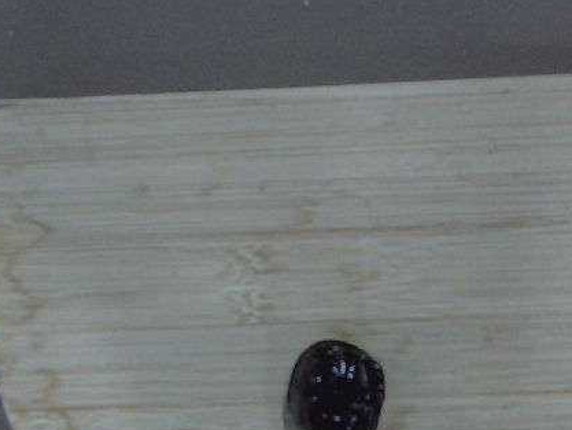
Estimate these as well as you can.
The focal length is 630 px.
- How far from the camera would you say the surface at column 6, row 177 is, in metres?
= 0.176
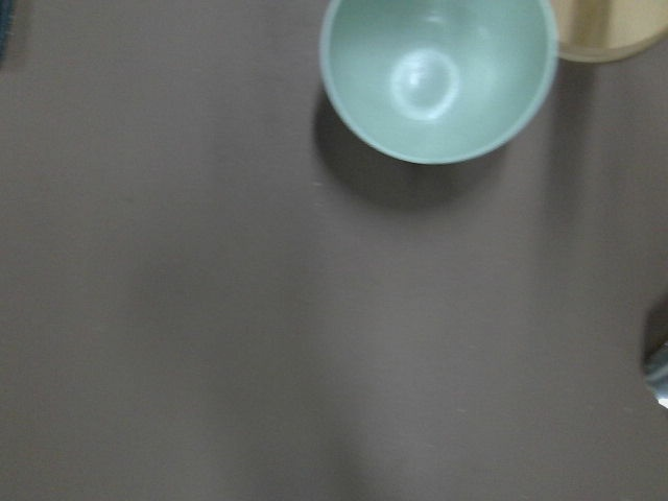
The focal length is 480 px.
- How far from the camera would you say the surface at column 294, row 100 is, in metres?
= 0.334
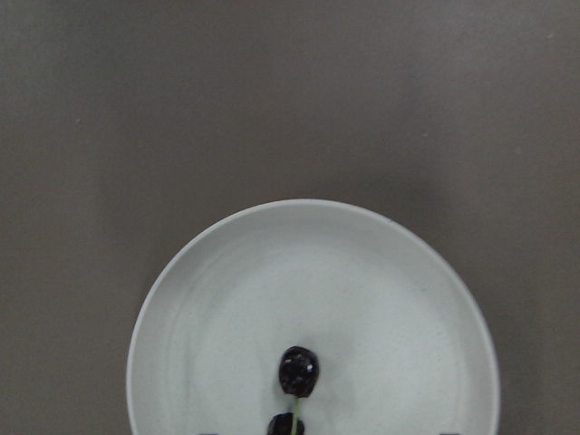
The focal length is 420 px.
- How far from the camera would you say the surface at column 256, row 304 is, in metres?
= 0.252
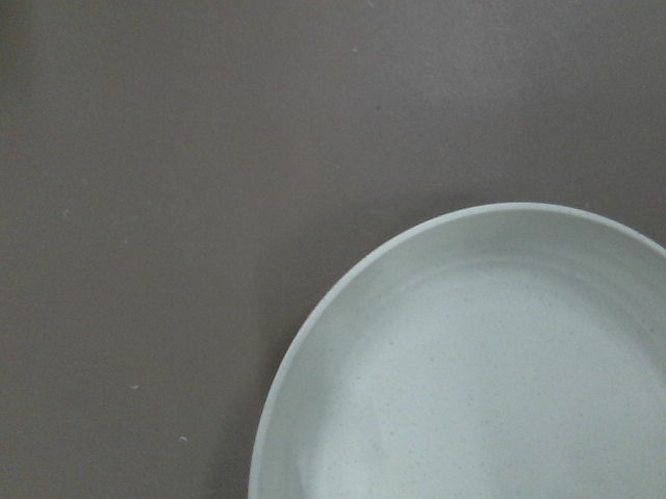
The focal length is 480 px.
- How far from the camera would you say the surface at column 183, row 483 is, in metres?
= 0.171
